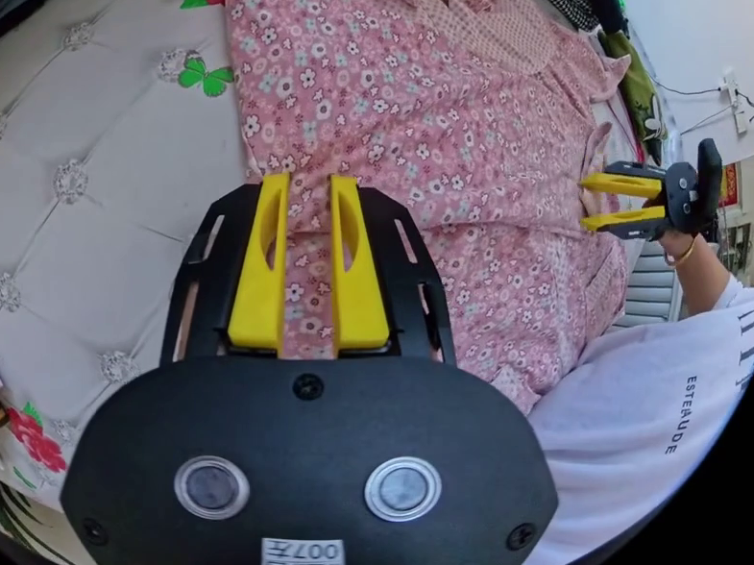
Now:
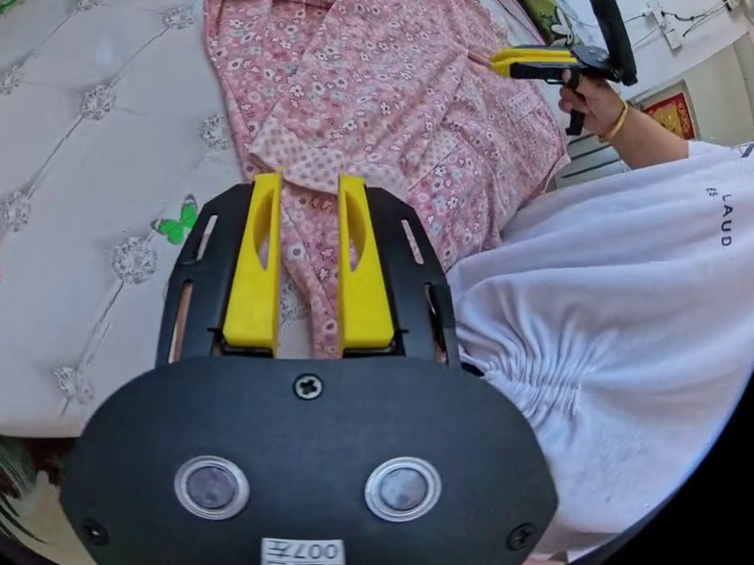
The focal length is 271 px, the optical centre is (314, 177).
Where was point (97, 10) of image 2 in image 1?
[82, 206]
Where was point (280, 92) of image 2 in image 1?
hidden
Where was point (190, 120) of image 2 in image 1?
hidden
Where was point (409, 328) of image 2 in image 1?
on the gripper
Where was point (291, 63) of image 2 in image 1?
hidden
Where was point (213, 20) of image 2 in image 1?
hidden
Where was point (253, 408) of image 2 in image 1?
on the gripper
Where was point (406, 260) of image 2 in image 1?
on the gripper
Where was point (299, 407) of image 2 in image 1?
on the gripper
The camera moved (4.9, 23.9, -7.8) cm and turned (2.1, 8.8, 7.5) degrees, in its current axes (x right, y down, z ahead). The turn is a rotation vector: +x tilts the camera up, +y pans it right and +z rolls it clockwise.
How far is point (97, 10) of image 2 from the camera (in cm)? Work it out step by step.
Same point in image 1: (82, 206)
Lens distortion: too large to triangulate
Estimated depth ≈ 20.9 cm
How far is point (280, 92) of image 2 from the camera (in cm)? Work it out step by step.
Same point in image 1: hidden, so can't triangulate
Estimated depth ≈ 23.9 cm
